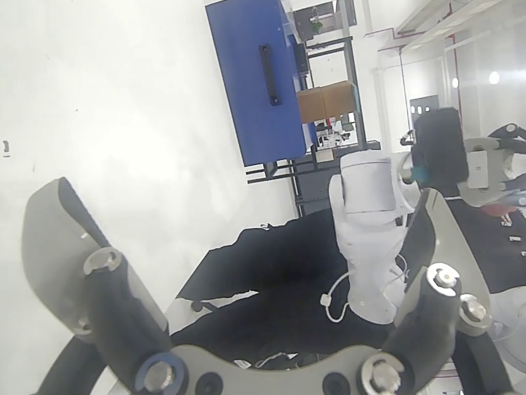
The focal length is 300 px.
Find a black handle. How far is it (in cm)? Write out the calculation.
Pixel: (265, 57)
Endpoints: (263, 44), (275, 105)
Apparent span = sqrt((275 - 263)**2 + (105 - 44)**2) = 62 px
Real span ~ 13.9 cm
Distance = focal length * real span / apparent span = 300 * 13.9 / 62 = 67.3 cm
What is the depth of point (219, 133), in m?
0.604
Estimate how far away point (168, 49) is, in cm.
45.3
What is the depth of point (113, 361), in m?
0.062
